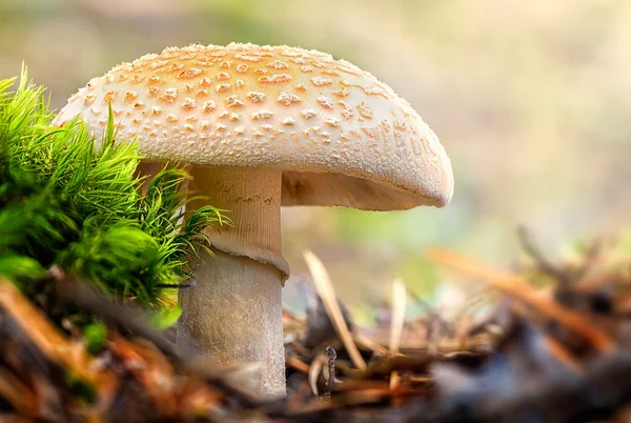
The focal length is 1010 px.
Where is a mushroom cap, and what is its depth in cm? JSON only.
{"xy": [273, 122], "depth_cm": 24.0}
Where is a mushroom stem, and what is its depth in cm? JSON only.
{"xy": [239, 276], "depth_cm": 27.7}
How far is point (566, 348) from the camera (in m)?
0.168
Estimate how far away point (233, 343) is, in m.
0.273
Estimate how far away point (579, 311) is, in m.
0.172
